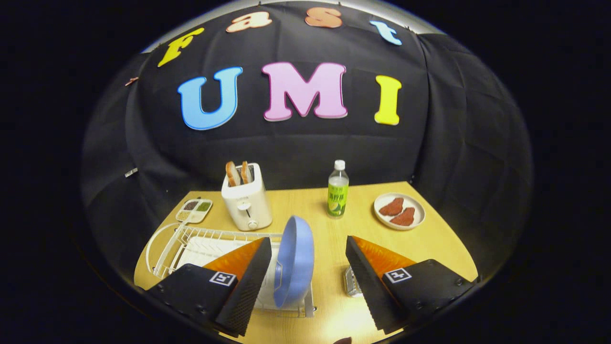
Which one is less deep in the scene, the small divided tray at (194, 209) or the white toaster at (246, 200)?
The white toaster.
What's the distance between the white toaster at (246, 200) and the wooden table at (334, 229)? (Unit: millimetres)
265 millimeters.
i need the depth for the green-labelled bottle at (338, 191)
(Unit: millimetres)
425 millimeters.
How much distance separates the camera from the wooden table at (334, 229)? (Unit: millimetres)
434 millimeters.
How far away does pixel (296, 163) sit from the point where this was shot? (Unit: millimetres)
661 millimeters.
For this image, determine the depth of pixel (333, 69). (Unit: millimetres)
463 millimeters.
At what distance from the camera does pixel (406, 271) appear? (Unit: millimetres)
62 millimeters.
Say whether pixel (319, 186) is located less than 1000 millimeters from the camera that shot this.
Yes.
